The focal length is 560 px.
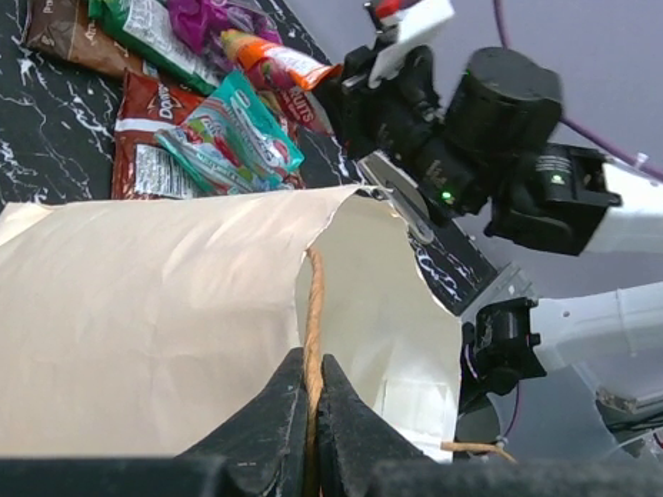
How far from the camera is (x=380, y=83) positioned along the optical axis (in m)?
0.446

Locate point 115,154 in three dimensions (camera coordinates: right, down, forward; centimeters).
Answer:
(-22.4, -9.6, 58.2)

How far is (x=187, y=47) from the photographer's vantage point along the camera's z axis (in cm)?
66.4

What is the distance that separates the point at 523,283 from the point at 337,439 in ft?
2.816

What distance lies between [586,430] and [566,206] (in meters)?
0.535

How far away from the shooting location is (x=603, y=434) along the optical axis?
82.5cm

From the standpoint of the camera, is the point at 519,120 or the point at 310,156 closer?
the point at 519,120

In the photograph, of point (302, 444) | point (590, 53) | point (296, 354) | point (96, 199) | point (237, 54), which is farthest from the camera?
point (590, 53)

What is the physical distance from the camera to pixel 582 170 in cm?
42.3

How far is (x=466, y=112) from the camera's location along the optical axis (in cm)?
38.8

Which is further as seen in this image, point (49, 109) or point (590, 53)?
point (590, 53)

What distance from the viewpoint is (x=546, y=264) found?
2.868 feet

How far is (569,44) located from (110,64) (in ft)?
1.830

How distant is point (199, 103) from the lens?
652 mm

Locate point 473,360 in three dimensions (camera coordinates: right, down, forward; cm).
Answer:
(15.6, 12.4, 61.2)

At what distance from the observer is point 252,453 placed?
0.256 ft

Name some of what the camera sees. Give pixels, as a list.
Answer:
- big cream paper bag [117, 330]

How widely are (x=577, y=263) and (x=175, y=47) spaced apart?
24.89 inches
